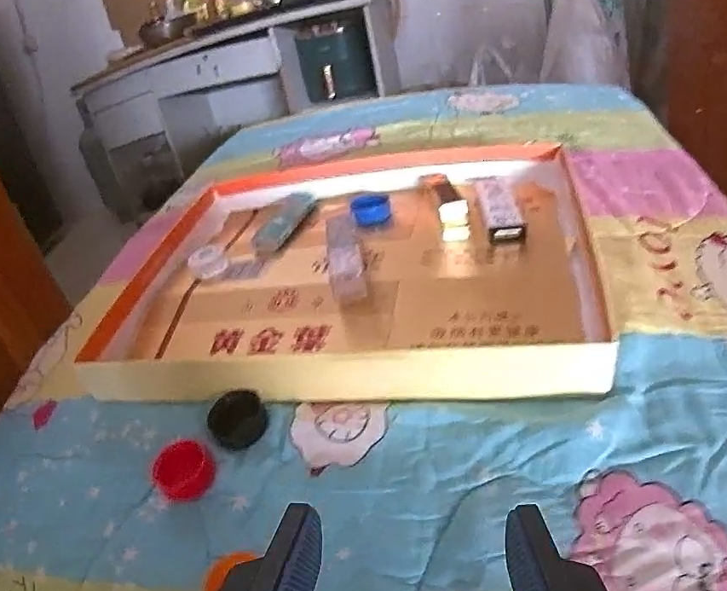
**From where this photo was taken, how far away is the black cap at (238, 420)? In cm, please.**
24.6 cm

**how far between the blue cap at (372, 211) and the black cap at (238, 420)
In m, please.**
0.190 m

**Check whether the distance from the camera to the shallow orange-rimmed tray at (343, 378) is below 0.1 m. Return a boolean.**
false

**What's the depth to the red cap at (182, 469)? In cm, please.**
23.5 cm

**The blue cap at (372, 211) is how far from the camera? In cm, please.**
37.8 cm

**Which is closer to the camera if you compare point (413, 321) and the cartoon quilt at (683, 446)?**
the cartoon quilt at (683, 446)

